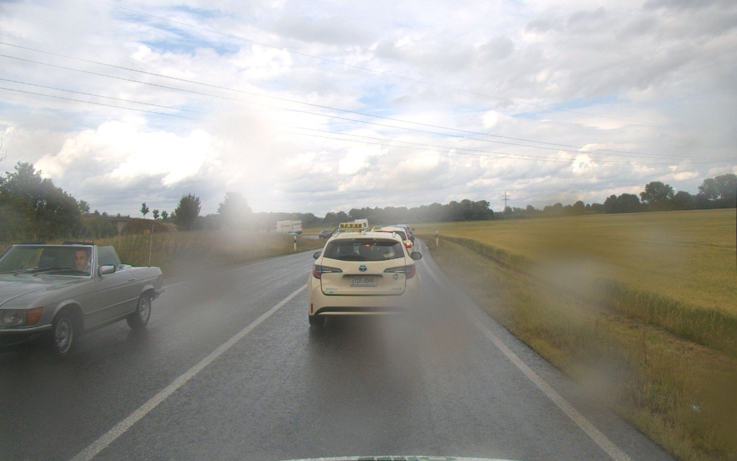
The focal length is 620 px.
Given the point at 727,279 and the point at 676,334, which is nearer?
the point at 676,334

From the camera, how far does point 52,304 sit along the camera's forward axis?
714 centimetres

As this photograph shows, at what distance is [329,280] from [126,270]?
289cm

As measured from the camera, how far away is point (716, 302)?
13356 mm

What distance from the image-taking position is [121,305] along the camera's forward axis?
8.38 m

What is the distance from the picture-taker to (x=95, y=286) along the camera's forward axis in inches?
308

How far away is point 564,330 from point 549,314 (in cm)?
169

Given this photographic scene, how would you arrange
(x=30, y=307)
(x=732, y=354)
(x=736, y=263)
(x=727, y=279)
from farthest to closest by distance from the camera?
(x=736, y=263), (x=727, y=279), (x=732, y=354), (x=30, y=307)

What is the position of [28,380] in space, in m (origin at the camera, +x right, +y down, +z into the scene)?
(-3.86, 1.62, 6.90)

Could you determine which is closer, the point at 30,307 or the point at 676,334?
the point at 30,307

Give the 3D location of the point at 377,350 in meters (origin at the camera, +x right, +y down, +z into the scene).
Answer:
(0.04, 1.50, 7.90)

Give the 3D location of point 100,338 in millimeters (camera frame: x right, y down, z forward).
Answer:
(-3549, 1375, 8034)

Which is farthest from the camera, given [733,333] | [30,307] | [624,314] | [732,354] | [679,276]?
[679,276]

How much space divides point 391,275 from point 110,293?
147 inches

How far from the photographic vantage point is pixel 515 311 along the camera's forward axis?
1091 centimetres

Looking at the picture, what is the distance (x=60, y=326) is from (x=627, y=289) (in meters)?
13.2

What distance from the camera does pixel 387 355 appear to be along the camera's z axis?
25.1 feet

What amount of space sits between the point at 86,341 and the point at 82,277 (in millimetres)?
1141

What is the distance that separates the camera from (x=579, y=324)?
9.71 metres

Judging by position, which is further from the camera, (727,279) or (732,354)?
(727,279)

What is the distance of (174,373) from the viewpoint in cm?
662

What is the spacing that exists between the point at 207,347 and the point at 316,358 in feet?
5.15

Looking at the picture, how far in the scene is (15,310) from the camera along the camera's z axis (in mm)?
7108
